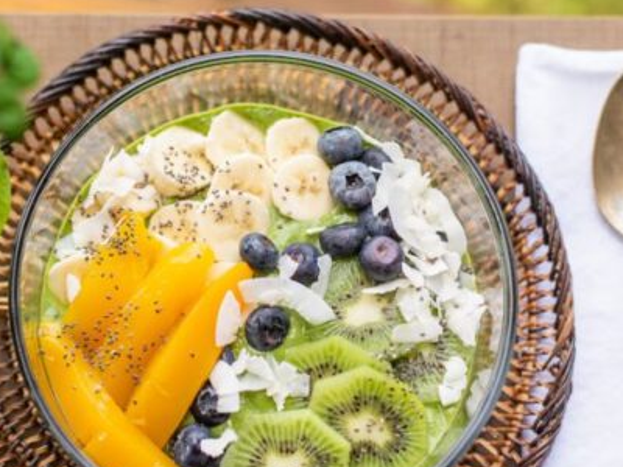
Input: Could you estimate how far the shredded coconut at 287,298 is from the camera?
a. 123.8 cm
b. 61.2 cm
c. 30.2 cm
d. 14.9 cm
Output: b. 61.2 cm
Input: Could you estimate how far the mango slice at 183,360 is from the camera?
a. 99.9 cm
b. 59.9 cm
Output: b. 59.9 cm
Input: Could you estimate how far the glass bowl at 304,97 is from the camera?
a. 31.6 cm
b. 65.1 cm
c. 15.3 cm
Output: b. 65.1 cm
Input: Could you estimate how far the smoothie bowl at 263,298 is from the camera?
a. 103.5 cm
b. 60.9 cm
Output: b. 60.9 cm
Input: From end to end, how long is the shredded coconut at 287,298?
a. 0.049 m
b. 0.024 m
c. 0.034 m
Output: c. 0.034 m
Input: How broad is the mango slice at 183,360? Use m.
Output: 0.019 m
